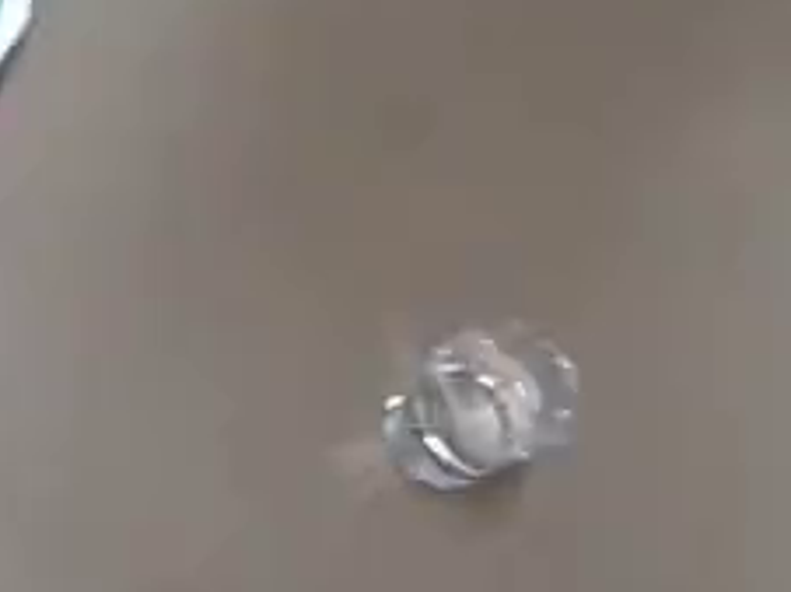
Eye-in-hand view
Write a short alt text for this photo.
A blurry view of a clear, shiny object lying on a plain surface.

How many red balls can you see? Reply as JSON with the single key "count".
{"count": 0}

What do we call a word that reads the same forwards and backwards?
A word that reads the same in both directions is called a palindrome.

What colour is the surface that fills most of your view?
Greyish brown

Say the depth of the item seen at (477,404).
48.9 cm.

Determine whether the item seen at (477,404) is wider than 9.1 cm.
No.

